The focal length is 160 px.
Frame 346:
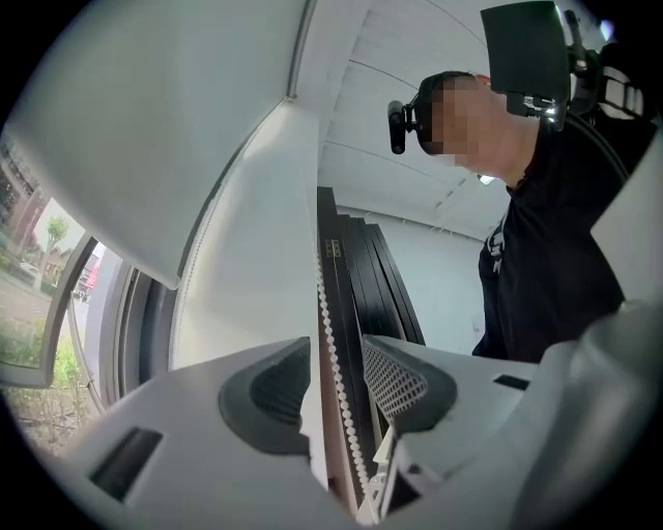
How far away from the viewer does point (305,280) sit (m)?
approximately 0.282 m
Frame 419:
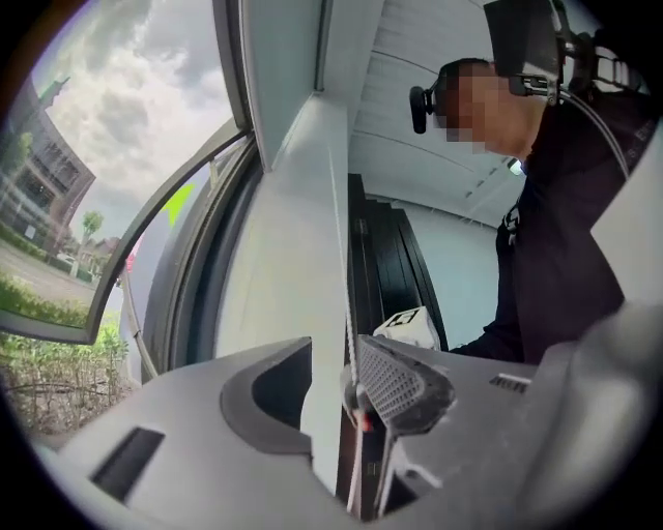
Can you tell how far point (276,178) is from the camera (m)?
approximately 0.388 m
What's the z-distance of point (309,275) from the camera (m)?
approximately 0.304 m
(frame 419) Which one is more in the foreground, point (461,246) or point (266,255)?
point (266,255)
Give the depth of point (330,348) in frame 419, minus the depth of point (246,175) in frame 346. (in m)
-0.088 m
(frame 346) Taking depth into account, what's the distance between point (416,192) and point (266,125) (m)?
approximately 1.826 m
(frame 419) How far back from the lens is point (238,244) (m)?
approximately 0.306 m
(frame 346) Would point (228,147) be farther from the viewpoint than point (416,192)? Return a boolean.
false
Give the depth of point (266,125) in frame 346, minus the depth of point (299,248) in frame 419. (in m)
0.184 m
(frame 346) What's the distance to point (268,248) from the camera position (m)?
approximately 0.286 m
